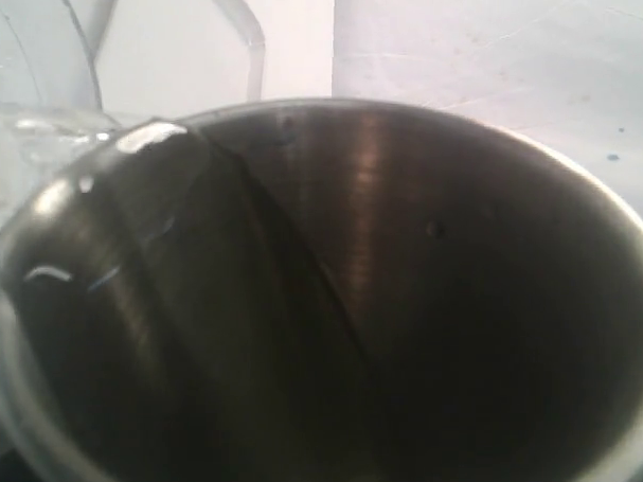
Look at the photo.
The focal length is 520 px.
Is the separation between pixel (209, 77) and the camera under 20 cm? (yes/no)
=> no
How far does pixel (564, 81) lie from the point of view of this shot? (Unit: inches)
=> 27.1 in
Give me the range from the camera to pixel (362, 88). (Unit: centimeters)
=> 86.5 cm
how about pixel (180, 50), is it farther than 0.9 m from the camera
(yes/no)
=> no
